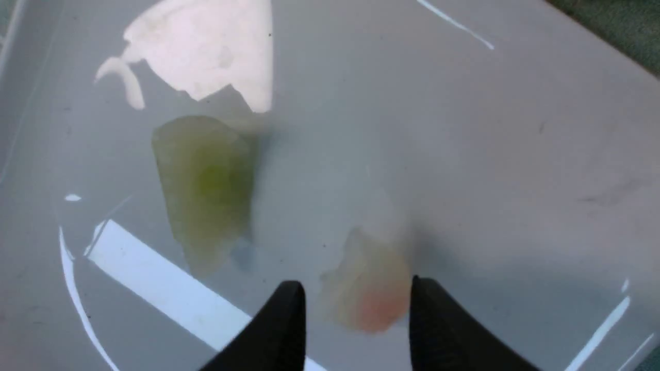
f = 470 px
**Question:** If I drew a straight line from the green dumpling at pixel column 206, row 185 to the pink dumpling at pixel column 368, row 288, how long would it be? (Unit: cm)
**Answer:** 7.3

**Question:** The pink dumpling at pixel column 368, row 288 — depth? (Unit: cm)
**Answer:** 17.6

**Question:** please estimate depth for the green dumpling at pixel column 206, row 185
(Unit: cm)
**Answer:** 17.8

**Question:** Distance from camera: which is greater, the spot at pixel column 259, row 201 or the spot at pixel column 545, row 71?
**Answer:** spot at pixel column 259, row 201

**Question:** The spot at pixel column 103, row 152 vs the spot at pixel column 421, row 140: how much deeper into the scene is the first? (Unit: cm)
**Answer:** 2.9

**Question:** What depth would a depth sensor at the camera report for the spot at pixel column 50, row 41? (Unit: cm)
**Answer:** 17.7

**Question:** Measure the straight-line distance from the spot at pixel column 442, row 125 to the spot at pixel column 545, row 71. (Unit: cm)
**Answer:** 3.5

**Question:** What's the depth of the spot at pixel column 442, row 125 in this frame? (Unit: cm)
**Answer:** 15.8

